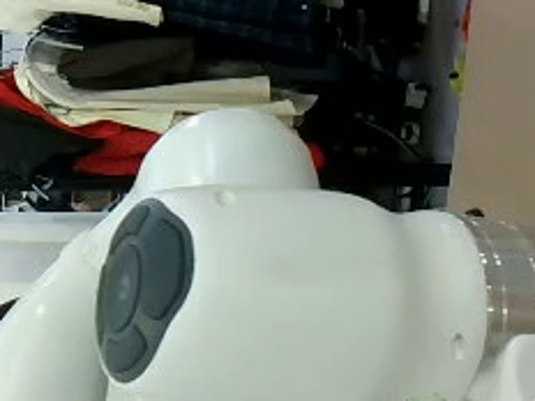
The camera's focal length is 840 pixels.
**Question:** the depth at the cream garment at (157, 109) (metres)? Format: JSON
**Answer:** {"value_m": 1.897}

